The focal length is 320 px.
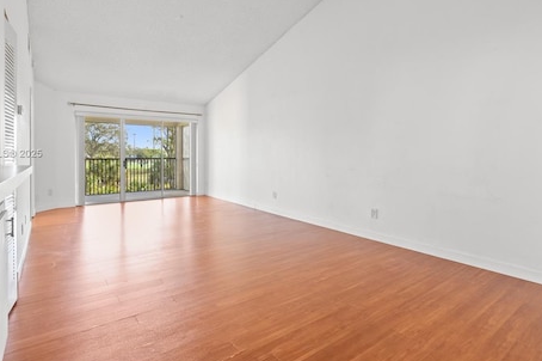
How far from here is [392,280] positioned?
116 inches

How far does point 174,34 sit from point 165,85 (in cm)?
183

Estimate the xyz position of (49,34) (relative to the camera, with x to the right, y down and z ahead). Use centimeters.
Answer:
(-308, -204, 431)

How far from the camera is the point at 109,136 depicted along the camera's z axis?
6922 mm

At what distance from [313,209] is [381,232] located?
123 cm

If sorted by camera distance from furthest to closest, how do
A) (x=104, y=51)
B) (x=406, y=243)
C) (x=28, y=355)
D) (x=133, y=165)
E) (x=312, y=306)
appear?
1. (x=133, y=165)
2. (x=104, y=51)
3. (x=406, y=243)
4. (x=312, y=306)
5. (x=28, y=355)

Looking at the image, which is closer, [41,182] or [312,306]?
[312,306]

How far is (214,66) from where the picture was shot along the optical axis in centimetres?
597

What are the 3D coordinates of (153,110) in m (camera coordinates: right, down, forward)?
(-2.66, -1.60, 7.15)

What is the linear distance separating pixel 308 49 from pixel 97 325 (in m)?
4.46

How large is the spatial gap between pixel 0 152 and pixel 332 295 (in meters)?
2.37

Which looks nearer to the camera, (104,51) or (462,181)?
(462,181)

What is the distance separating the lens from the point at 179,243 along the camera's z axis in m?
3.99

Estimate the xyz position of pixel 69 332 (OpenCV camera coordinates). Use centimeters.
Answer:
(-125, 94, 209)

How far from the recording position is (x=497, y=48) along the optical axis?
302 centimetres

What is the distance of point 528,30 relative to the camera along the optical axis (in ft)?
9.26

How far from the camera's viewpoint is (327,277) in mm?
2987

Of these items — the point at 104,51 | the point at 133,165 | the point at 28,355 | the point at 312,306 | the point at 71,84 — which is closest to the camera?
the point at 28,355

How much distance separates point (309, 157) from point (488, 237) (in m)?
2.59

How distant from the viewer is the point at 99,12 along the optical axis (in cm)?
403

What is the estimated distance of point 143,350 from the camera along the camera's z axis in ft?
6.32

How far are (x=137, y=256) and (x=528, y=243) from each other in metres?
3.80

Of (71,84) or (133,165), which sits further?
(133,165)
